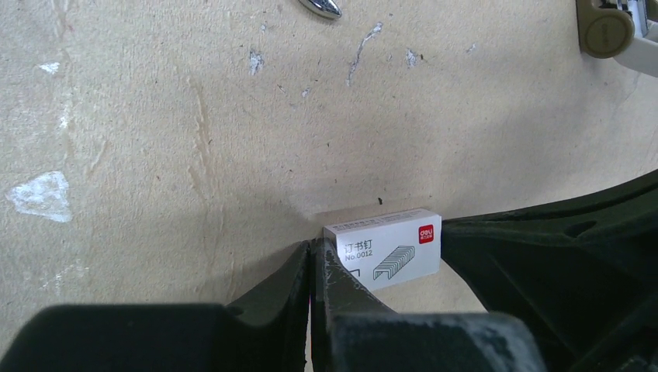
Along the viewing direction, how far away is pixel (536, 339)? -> 5.1 inches
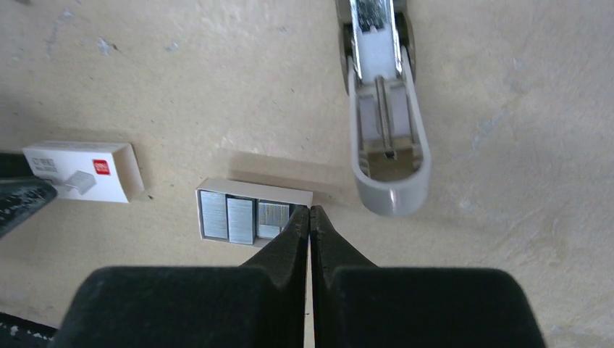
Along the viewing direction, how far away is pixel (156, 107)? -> 6.4 inches
